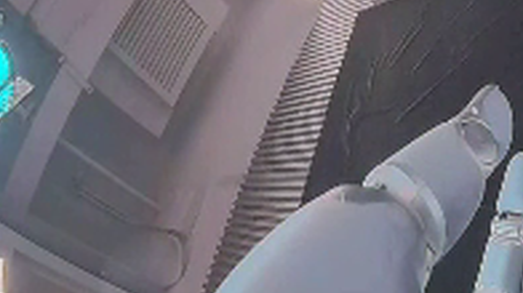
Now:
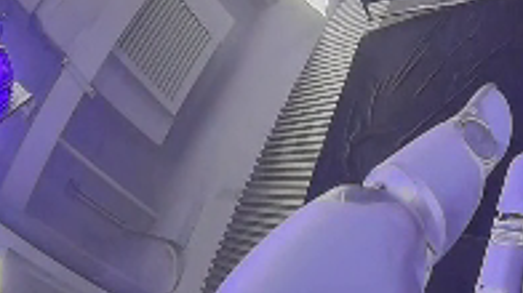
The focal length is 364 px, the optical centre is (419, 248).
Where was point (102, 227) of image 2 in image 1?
[106, 223]
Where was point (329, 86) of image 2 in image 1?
[326, 67]
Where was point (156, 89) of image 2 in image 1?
[153, 81]
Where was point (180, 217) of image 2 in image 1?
[182, 206]
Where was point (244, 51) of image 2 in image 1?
[240, 38]
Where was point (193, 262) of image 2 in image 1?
[198, 250]
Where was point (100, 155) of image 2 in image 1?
[100, 152]
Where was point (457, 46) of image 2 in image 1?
[454, 19]
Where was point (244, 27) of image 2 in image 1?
[238, 14]
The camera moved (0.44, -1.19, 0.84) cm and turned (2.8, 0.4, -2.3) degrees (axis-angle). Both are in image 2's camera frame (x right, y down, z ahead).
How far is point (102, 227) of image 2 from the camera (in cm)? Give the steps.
Same point in image 1: (106, 223)
Lens distortion: too large to triangulate
Estimated depth ≈ 134.9 cm
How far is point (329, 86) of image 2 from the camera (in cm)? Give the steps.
Same point in image 1: (326, 67)
Lens distortion: too large to triangulate
Estimated depth ≈ 139.4 cm
